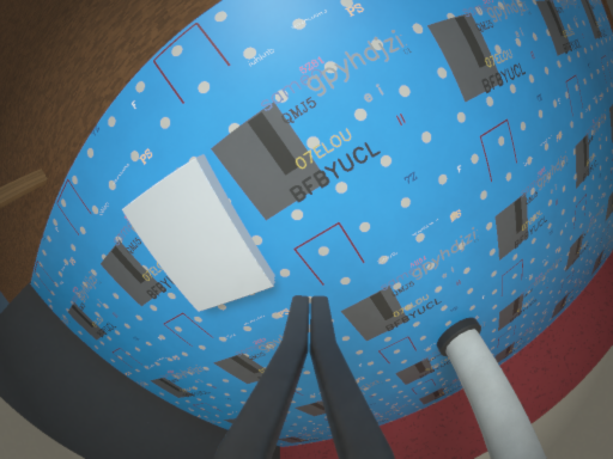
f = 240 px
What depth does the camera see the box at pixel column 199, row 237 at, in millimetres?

212

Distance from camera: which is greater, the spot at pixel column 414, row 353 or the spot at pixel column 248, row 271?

spot at pixel column 414, row 353

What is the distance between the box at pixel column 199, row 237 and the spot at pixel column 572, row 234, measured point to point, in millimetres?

667

